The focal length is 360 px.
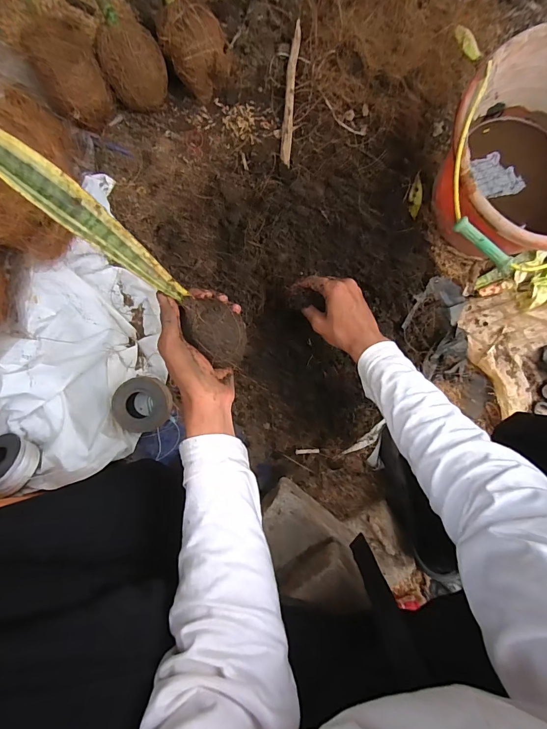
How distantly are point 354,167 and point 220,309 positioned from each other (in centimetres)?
35.3

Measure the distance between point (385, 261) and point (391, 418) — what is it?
271 mm

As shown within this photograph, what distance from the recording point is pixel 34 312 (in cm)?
52.7

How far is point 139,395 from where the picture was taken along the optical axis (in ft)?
1.95

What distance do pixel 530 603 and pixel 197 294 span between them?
37.9cm

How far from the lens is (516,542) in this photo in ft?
0.96

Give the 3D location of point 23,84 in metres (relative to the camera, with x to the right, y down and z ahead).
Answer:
(-0.346, -0.389, 0.500)

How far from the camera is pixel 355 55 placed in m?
0.53

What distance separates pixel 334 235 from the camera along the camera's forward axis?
56.7 cm

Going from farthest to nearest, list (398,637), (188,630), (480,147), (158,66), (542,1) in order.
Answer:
1. (480,147)
2. (542,1)
3. (158,66)
4. (398,637)
5. (188,630)

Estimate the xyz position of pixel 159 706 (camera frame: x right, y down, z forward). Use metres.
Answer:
(-0.082, 0.246, 0.260)

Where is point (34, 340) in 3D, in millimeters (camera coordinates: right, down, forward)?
(-346, -35, 523)

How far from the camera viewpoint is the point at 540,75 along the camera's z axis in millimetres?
491

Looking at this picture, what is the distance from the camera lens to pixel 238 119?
577 millimetres

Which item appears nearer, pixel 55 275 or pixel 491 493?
pixel 491 493

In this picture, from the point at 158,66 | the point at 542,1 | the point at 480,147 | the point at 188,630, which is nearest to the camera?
the point at 188,630

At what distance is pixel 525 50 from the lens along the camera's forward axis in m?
0.45

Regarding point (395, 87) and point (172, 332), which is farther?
point (395, 87)

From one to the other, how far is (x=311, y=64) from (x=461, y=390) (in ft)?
1.90

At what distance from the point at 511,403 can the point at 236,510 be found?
505 millimetres

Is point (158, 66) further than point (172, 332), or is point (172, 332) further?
point (158, 66)

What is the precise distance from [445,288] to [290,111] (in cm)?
36.6

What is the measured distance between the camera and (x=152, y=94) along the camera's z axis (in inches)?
20.70
